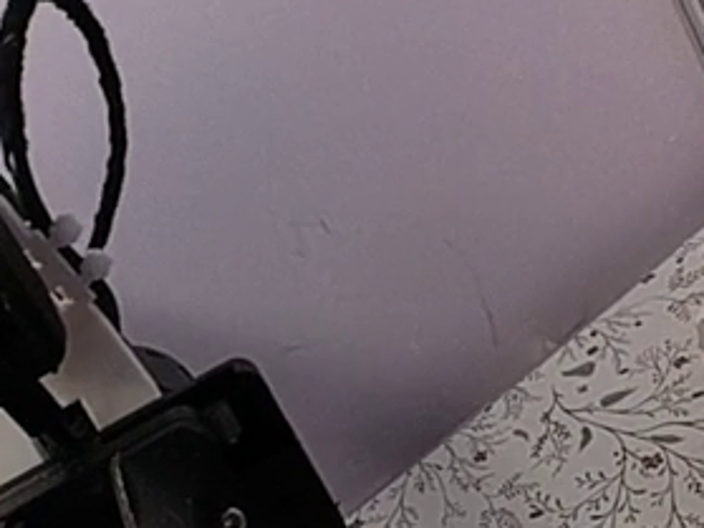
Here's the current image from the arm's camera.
[request] From this vantage point, how far off is the point at 430,127? [metres]
[reply] 0.764 metres
[request] Check: the point at 498,370 nearer than 0.5 metres to camera?
[reply] No
[request] Roughly how far is the point at 498,370 from the point at 460,51 in the actual scene? [metres]
[reply] 0.309 metres
